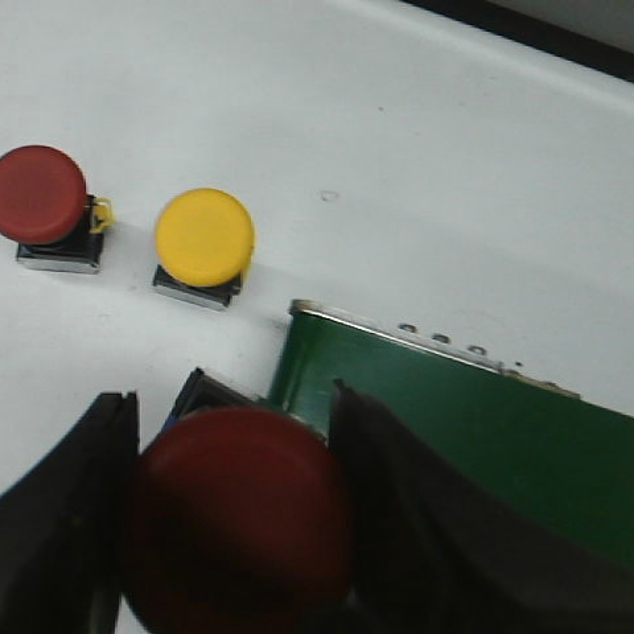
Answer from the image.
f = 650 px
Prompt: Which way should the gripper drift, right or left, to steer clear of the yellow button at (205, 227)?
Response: Right

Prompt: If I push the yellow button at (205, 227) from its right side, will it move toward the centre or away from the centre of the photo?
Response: Away from the centre

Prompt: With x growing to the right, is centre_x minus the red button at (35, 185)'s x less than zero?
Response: No

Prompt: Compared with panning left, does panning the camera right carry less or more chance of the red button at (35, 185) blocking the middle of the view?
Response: Less

